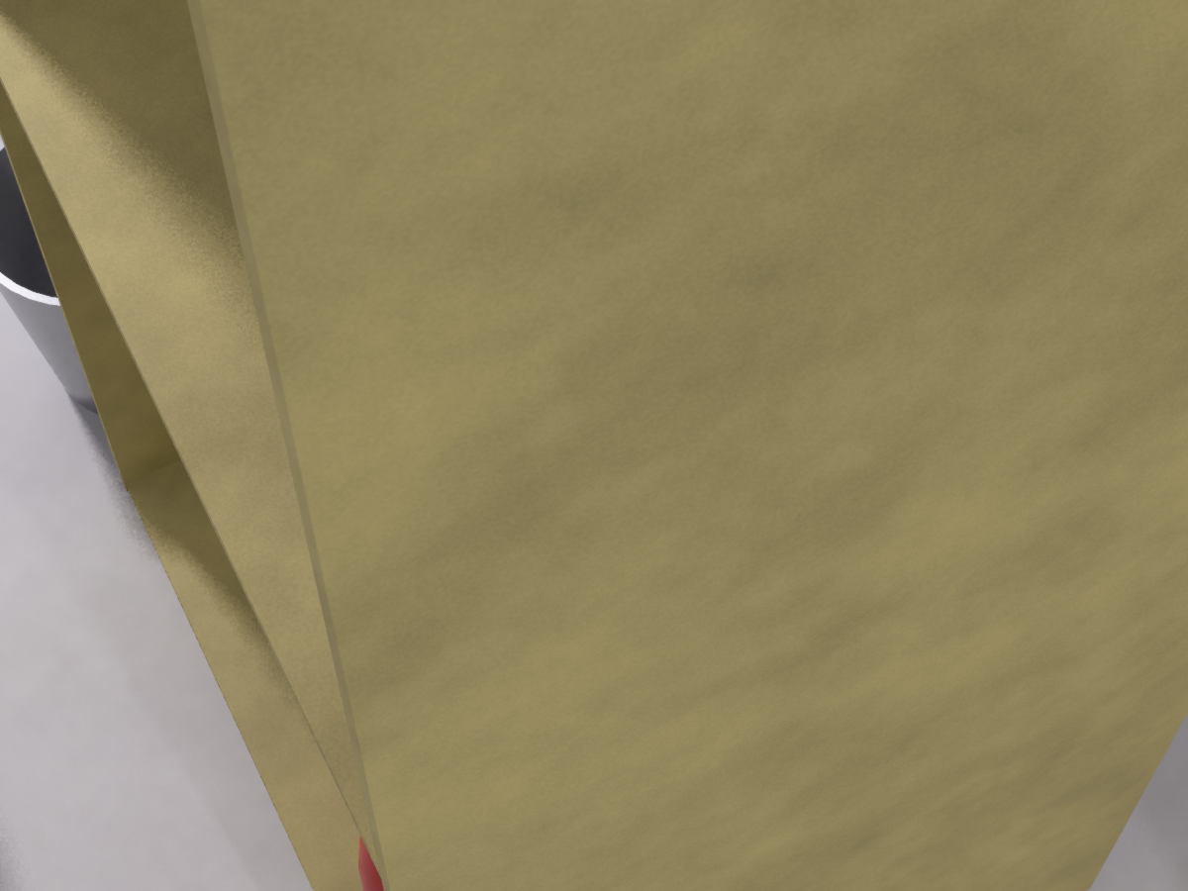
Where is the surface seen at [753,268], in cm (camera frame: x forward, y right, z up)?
(39.1, 2.5, 2.8)

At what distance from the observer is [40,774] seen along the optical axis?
918 mm

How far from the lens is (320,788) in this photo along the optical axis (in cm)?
90.9

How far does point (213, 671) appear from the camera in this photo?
0.93 metres

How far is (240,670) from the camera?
36.66 inches

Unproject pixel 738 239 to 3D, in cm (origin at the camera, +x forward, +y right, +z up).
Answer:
(38.1, 2.2, 3.1)

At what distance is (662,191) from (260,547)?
0.27 meters

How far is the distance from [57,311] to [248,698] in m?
0.16

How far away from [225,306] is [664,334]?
10.28 inches

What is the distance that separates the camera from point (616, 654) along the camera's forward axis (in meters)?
0.50

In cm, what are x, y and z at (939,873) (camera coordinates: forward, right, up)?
(77.4, 10.7, -13.3)

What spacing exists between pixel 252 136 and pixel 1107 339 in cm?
22.8

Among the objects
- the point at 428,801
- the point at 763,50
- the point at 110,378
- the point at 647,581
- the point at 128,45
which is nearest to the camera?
the point at 763,50

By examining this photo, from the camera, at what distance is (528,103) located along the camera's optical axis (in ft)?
1.06

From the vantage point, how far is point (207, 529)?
0.96 metres

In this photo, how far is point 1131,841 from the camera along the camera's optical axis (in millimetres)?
908

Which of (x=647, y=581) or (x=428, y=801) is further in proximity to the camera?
(x=428, y=801)

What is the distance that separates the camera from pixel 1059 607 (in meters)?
0.61

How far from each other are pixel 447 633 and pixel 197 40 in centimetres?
17.9

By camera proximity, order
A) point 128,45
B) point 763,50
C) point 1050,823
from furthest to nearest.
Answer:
point 1050,823, point 128,45, point 763,50

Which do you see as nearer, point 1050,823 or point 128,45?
point 128,45

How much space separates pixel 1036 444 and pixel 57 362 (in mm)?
530

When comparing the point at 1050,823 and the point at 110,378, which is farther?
the point at 110,378
